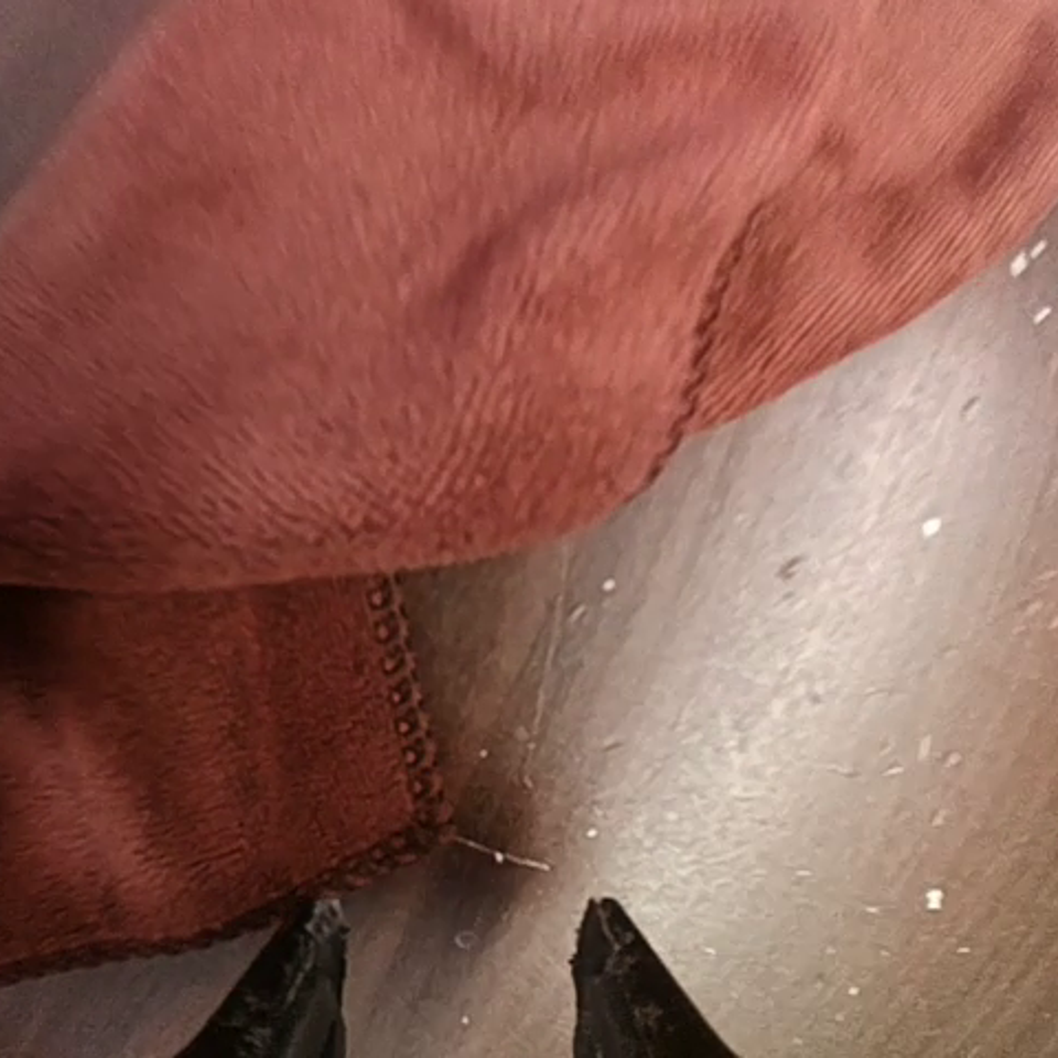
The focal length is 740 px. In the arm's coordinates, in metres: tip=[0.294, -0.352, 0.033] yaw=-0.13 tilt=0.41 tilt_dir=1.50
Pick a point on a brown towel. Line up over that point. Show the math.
Brown towel: at (93, 616)
Going straight down, the gripper lands at: (458, 882)
Gap right in the image ≈ -0.053 m
Gap up in the image ≈ 0.043 m
Image right, in the arm's axes = (cos(yaw), sin(yaw)) = (cos(-0.13), sin(-0.13)) = (0.992, -0.130)
Image up, in the arm's axes = (-sin(yaw), cos(yaw)) = (0.130, 0.992)
Move = gap right × image right + gap up × image up = -0.053 × (0.992, -0.130) + 0.043 × (0.130, 0.992) = (-0.047, 0.050) m
Target = tip + move = (0.294, -0.352) + (-0.047, 0.050) = (0.247, -0.302) m
Distance to move = √((-0.047)² + 0.050²) = 0.069 m
Lined up already (within 0.02 m)? 0.069 ≥ 0.02, so no
